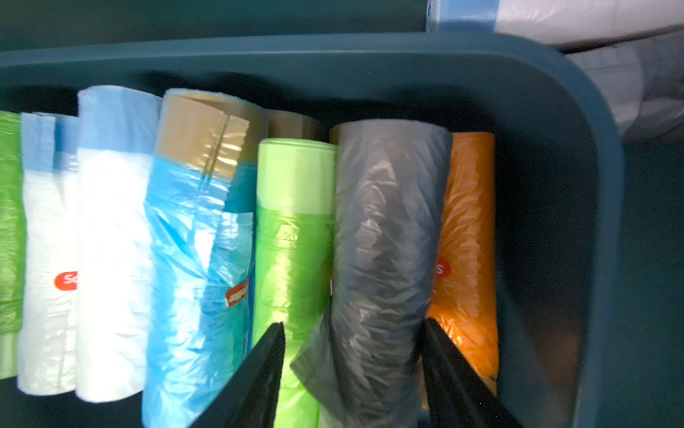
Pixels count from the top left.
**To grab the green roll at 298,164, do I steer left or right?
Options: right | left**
left

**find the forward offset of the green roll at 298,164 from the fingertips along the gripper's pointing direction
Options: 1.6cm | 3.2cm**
3.2cm

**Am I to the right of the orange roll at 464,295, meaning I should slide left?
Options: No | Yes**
No

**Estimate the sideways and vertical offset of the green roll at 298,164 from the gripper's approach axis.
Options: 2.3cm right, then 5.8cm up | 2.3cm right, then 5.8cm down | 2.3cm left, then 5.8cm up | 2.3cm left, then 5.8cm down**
2.3cm left, then 5.8cm up

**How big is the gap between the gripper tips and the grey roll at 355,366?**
0.8cm

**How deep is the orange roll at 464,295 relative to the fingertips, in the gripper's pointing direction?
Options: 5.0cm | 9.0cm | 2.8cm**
2.8cm

